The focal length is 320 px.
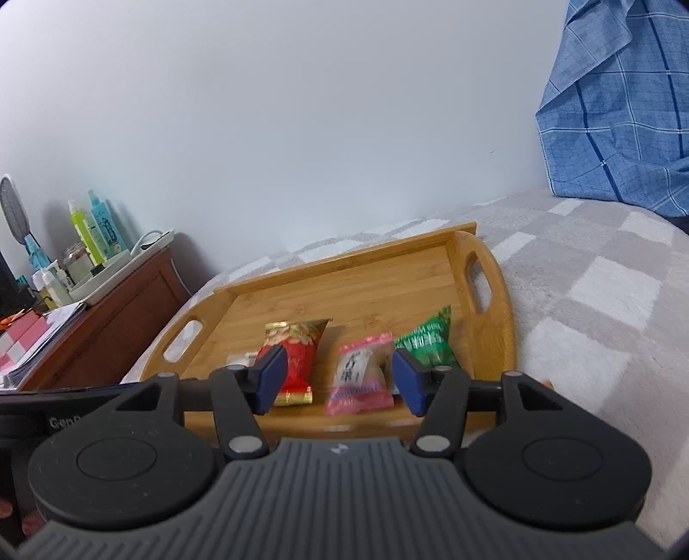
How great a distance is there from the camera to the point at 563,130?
426 mm

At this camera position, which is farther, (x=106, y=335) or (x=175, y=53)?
(x=175, y=53)

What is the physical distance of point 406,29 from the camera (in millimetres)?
427

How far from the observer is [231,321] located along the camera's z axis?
397 mm

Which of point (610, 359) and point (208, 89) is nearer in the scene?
point (610, 359)

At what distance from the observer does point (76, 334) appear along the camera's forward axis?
38.2 cm

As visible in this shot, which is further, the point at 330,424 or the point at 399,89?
the point at 399,89

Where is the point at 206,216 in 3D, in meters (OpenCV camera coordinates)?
(-0.302, -0.130, 0.673)

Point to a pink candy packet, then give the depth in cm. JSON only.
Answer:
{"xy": [360, 375], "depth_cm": 20.2}

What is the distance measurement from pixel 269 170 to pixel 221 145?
119 millimetres

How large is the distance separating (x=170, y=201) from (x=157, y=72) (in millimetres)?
311

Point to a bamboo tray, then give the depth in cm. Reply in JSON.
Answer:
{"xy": [366, 284], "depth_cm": 35.4}

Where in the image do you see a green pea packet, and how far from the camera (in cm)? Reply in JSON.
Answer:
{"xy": [426, 343], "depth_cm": 19.6}

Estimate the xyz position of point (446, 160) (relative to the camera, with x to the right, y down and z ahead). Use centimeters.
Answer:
(19.2, -20.6, 53.5)

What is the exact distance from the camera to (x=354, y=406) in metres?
0.189

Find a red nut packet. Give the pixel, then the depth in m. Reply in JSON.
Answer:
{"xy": [295, 362], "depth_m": 0.229}

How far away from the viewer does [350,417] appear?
18.2cm

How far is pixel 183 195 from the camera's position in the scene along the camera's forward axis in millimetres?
657

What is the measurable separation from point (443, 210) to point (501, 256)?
278mm

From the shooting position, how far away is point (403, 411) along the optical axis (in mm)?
172

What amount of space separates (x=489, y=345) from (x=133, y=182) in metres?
0.817
